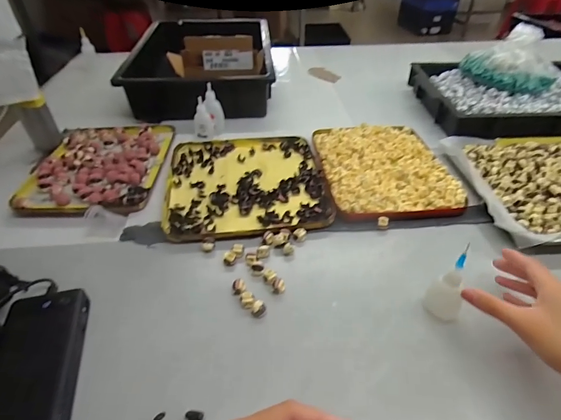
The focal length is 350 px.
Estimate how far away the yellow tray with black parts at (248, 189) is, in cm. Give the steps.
Edge pixels: (161, 219), (336, 206)
Real size: about 28.1 cm
Size in pixels = sqrt((336 - 161)^2 + (219 - 206)^2) = 175 px
Distance from the camera = focal length * real size / size in pixels = 350 * 28.1 / 175 = 56.2 cm
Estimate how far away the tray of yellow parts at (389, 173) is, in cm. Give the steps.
Edge pixels: (328, 186), (460, 181)
Real size: about 22.0 cm
Size in pixels = sqrt((460 - 328)^2 + (186 - 181)^2) = 132 px
Distance from the camera = focal length * real size / size in pixels = 350 * 22.0 / 132 = 58.3 cm
